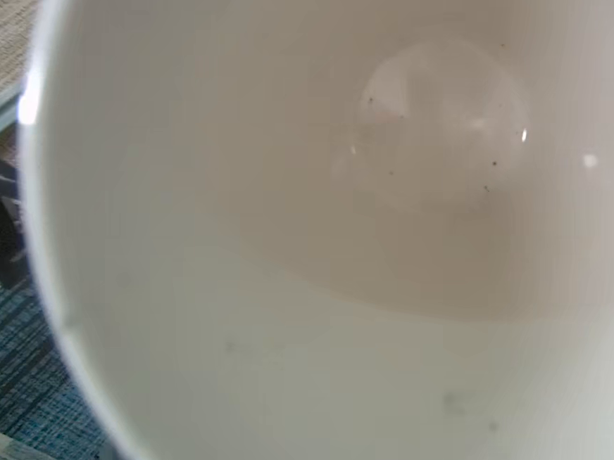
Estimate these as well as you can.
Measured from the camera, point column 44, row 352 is 76.8 centimeters away.
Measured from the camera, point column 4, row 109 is 65.0 centimeters away.
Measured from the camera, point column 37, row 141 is 6.7 centimeters away.
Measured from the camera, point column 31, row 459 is 80.3 centimeters away.
